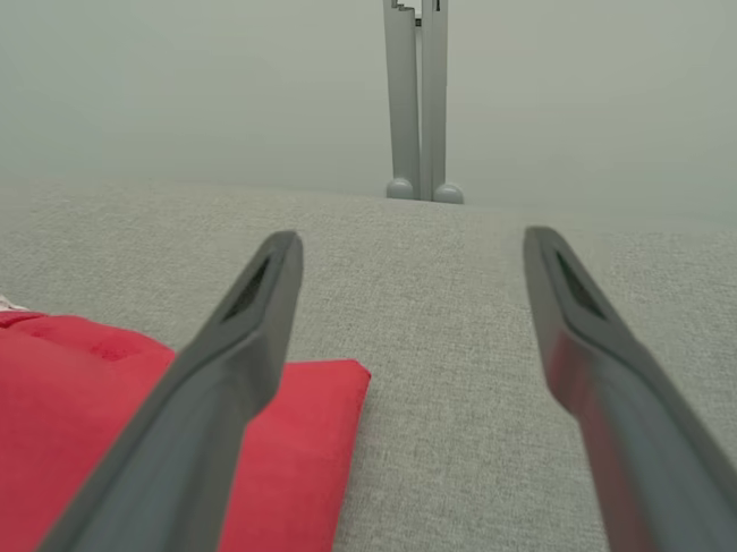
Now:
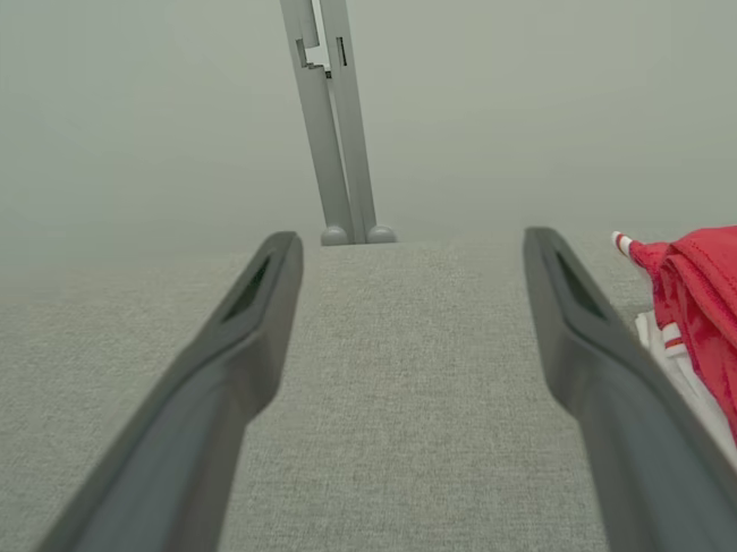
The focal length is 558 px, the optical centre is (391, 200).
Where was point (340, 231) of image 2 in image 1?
[407, 184]
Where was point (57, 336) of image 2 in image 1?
[123, 251]
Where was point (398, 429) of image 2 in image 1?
[465, 408]
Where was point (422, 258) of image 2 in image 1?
[500, 227]
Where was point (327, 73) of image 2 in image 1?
[417, 19]
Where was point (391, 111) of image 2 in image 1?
[479, 66]
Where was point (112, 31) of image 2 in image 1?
out of view
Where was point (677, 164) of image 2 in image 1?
out of view
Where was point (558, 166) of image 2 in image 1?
[650, 148]
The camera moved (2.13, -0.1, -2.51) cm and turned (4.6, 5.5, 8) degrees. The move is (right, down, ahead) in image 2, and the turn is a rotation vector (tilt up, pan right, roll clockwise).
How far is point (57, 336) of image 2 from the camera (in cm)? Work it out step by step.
Same point in image 1: (123, 251)
Lens distortion: small
With the camera's turn undone = (123, 251) rotated by (-4.6, -5.5, -8) degrees = (63, 344)
Disparity in y = 344 − 336 = 8 px, too small to triangulate
Depth by eye ≈ 39.7 cm
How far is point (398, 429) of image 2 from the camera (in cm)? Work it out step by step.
Same point in image 1: (465, 408)
Lens distortion: small
With the camera's turn undone = (465, 408) rotated by (-4.6, -5.5, -8) degrees = (445, 449)
Disparity in x = 445 − 398 = 47 px
Pixels from centre = 445 − 391 = 54 px
Depth = (focal length × move right − pixels from centre × move ahead) ÷ disparity = (558 × 2.13 − 54 × (-2.51)) ÷ 47 = (1188.54 − (-135.54)) ÷ 47 = 1324.08 ÷ 47 = 28.2 cm
